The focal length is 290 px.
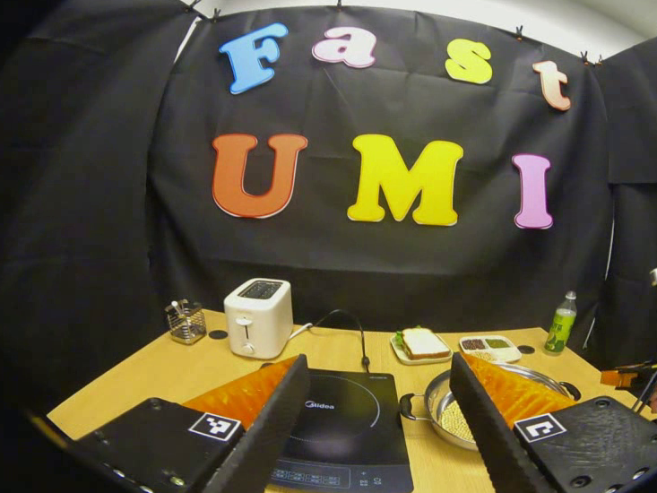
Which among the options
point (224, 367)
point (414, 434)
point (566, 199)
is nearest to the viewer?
point (414, 434)

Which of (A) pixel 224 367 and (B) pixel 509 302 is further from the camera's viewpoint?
(B) pixel 509 302

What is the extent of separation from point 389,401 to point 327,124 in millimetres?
818

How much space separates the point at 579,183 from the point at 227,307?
45.17 inches

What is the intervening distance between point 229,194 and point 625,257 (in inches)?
53.08

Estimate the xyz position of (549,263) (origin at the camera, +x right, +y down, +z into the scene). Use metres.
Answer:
(0.723, 0.073, 0.741)

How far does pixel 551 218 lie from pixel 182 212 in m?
1.229

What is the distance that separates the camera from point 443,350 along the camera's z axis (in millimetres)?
581

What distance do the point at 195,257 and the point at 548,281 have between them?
1187 millimetres

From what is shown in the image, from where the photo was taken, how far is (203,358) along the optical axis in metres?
0.568

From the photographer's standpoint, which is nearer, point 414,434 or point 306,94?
point 414,434

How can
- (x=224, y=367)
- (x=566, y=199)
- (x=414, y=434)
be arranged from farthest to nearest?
(x=566, y=199) > (x=224, y=367) > (x=414, y=434)

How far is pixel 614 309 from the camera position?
600mm

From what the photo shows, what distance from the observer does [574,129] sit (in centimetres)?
66.2

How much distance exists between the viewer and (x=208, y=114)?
0.818m

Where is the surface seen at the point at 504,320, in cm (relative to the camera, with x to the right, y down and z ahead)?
(56.9, 29.2, 79.4)

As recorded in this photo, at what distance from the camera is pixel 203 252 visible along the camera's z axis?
0.886 meters

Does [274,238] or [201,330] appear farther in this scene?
[274,238]

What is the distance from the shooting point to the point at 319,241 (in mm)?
852

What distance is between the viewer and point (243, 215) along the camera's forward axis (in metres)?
0.862

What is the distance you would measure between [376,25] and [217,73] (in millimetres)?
597

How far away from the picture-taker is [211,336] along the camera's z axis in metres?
0.682

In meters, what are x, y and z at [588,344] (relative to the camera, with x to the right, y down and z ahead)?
(0.927, 0.446, 0.674)
